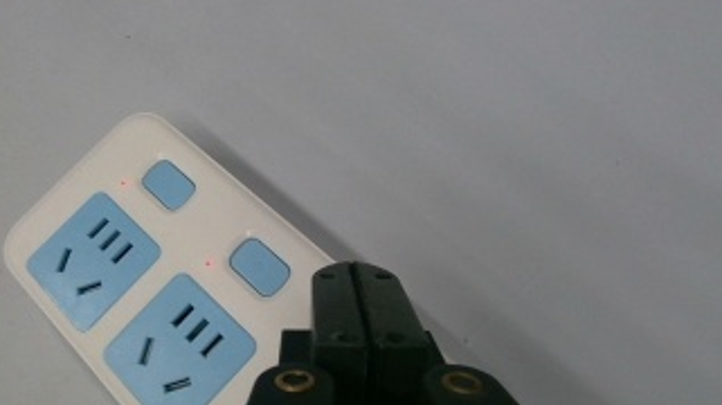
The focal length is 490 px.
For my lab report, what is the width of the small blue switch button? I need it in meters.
0.012m

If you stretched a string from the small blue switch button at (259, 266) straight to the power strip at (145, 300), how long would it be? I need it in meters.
0.035m

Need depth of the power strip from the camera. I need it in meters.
0.144m

